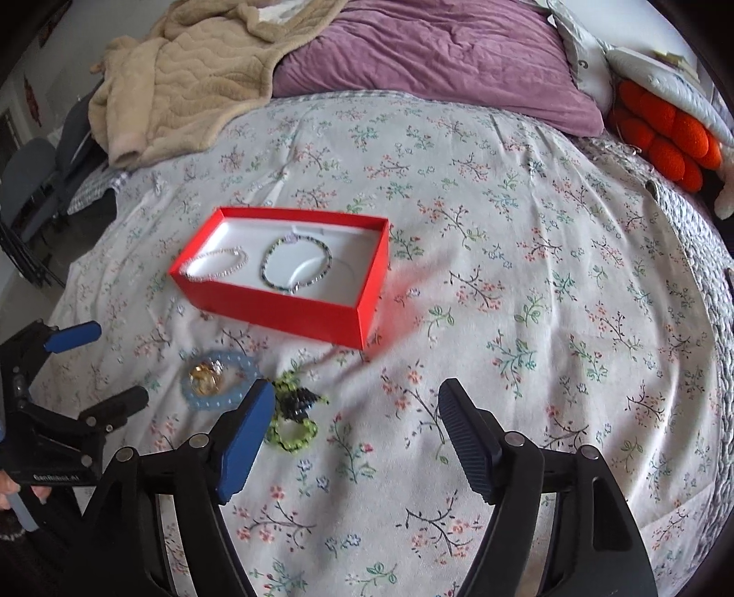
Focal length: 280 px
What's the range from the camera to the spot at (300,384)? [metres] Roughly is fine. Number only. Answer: 0.21
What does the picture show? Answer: A gripper's view of a bed with a floral sheet, where some beaded bracelets lie in and beside a red box.
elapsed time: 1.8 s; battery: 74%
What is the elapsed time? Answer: 1.8 seconds
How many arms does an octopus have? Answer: An octopus has eight arms.
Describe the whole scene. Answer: An open red box with a white interior sits on a floral bedsheet with two bracelets inside, and more beaded jewellery lies on the sheet in front of it. Black gripper jaws with blue pads reach in from the bottom, and another gripper is at the left. Behind are a beige quilted cloth, a purple cover, pillows and an orange plush-looking object.
